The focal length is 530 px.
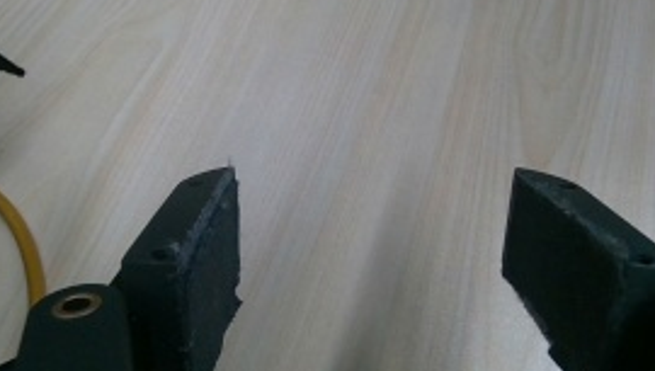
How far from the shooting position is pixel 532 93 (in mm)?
207

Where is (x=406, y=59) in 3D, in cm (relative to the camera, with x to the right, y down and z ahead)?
(3.3, -5.3, 21.9)

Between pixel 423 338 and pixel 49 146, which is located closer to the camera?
pixel 423 338

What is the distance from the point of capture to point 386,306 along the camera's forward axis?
0.168 meters

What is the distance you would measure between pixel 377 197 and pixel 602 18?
0.133m

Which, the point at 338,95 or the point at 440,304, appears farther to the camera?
the point at 338,95

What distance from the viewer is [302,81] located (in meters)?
0.215

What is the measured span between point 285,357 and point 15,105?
0.153m

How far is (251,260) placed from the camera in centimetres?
17.8

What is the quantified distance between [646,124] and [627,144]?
1.3 cm

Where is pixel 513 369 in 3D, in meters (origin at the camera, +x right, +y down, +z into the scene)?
(0.055, 0.055, 0.158)

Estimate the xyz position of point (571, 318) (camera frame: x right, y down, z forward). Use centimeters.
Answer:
(3.9, 2.1, 8.3)

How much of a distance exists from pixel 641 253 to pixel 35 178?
0.199m

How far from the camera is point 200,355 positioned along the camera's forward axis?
78mm

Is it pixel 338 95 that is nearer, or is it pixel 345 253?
pixel 345 253

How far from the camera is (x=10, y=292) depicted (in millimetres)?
176

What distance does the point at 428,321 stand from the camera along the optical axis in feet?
0.543

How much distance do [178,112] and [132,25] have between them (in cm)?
5.8

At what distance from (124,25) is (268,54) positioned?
0.069m

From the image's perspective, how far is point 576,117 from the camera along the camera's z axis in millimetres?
201

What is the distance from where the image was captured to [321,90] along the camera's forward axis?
0.697 ft

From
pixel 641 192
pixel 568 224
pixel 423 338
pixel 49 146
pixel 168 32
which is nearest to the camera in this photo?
pixel 568 224

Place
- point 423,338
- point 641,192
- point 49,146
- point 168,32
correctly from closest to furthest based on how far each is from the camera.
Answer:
point 423,338, point 641,192, point 49,146, point 168,32
